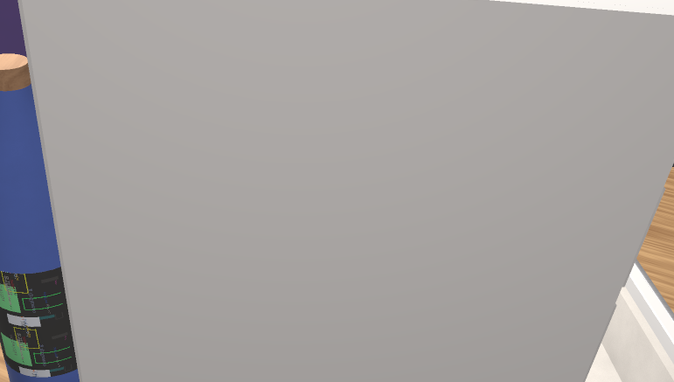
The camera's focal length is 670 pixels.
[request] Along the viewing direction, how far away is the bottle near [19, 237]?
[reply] 19.6 inches
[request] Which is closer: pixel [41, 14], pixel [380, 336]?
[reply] pixel [41, 14]
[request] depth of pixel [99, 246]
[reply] 13.6 inches
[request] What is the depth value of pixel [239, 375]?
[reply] 15.8 inches
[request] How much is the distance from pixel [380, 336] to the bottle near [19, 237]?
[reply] 11.4 inches
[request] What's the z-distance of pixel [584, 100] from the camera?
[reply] 12.3 inches
